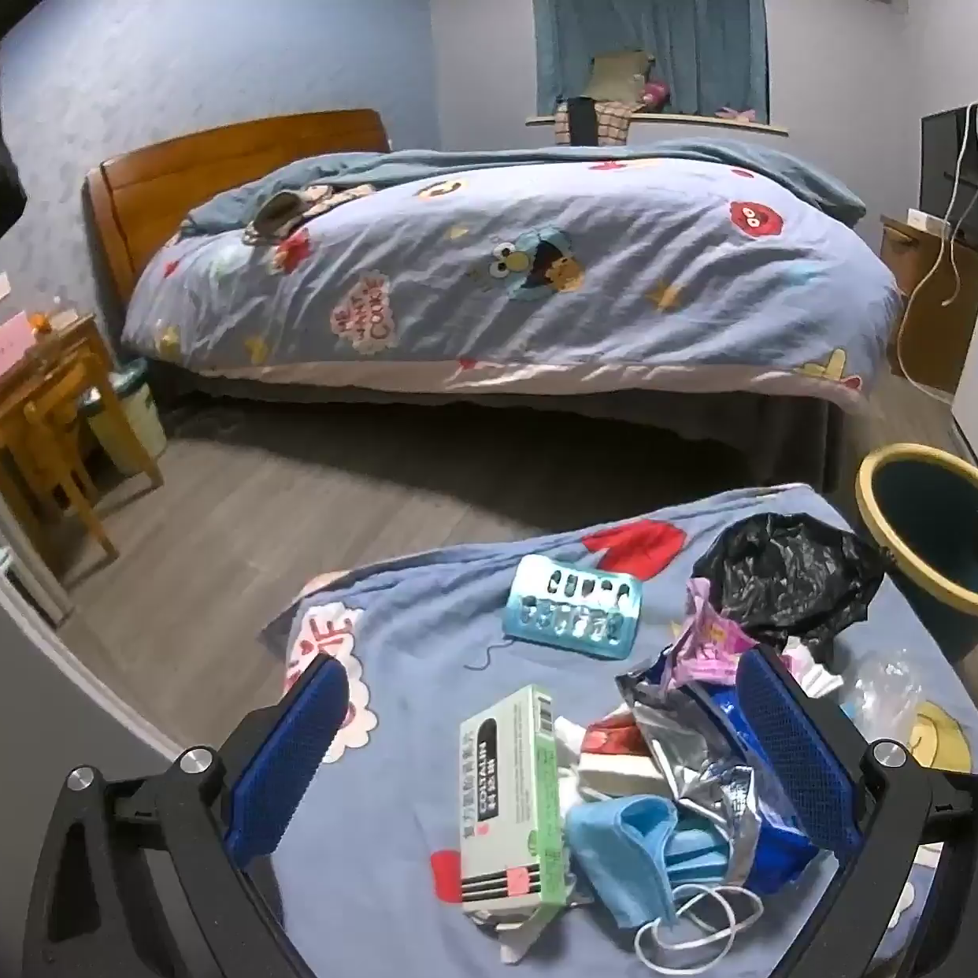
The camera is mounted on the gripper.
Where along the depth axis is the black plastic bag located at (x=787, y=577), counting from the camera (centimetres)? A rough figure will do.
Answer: 33
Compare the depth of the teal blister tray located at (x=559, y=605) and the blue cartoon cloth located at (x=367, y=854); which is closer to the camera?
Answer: blue cartoon cloth
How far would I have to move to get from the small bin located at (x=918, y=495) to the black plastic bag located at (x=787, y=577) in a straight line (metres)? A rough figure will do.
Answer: 0.35
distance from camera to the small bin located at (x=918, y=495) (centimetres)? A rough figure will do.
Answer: 49
